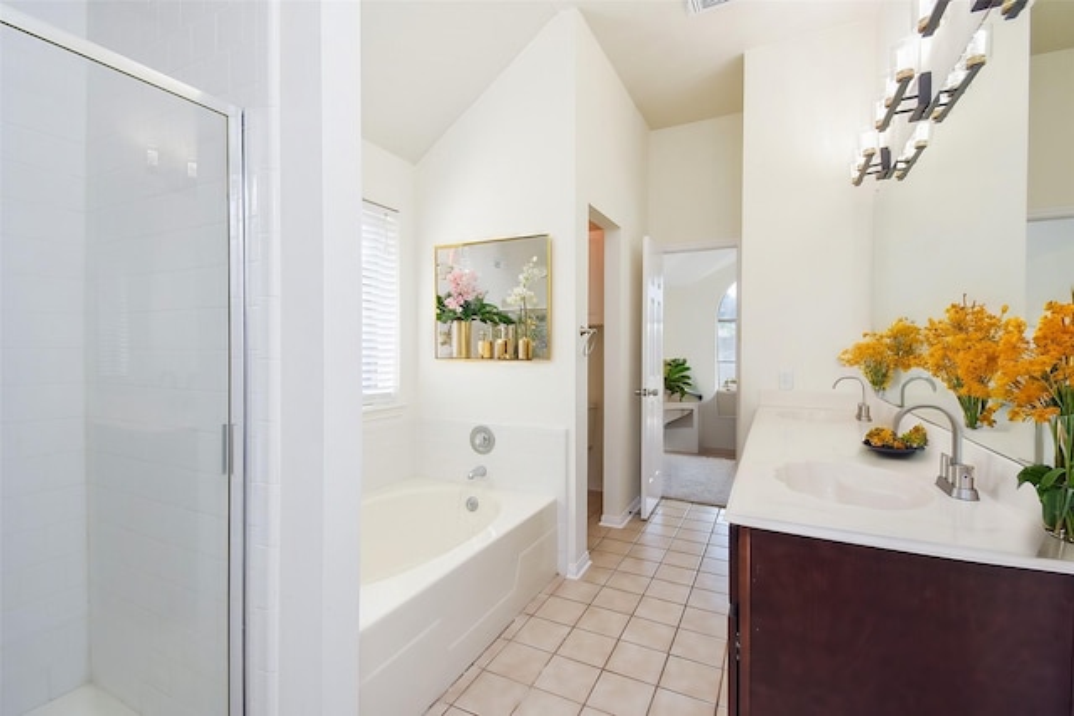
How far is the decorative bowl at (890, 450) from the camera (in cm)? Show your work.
Edge pixels: (862, 443), (924, 449)
True span: about 21.7 cm
Span in pixels = sqrt((924 - 862)^2 + (449 - 443)^2) = 62 px
Focal length: about 490 px
Depth = focal length * true span / span in pixels = 490 * 21.7 / 62 = 171.5 cm
